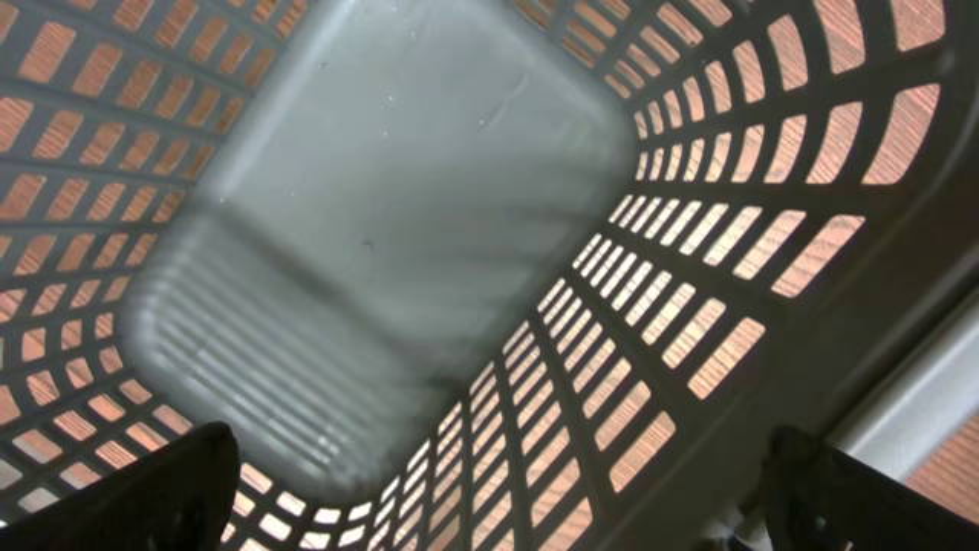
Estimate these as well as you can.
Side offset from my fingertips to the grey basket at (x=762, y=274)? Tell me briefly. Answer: Roughly 3 in to the right for the grey basket.
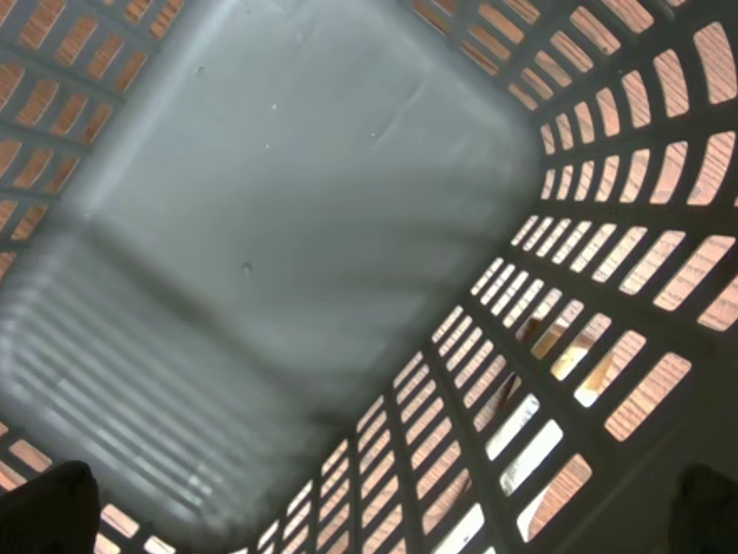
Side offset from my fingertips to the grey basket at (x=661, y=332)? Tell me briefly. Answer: Roughly 3 in to the right for the grey basket.
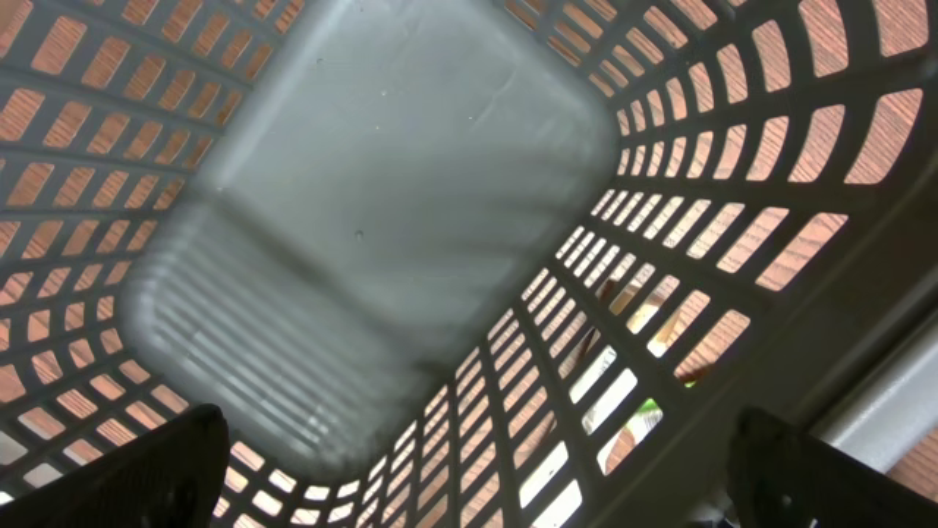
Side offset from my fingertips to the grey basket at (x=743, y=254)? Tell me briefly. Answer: Roughly 4 in to the right for the grey basket.
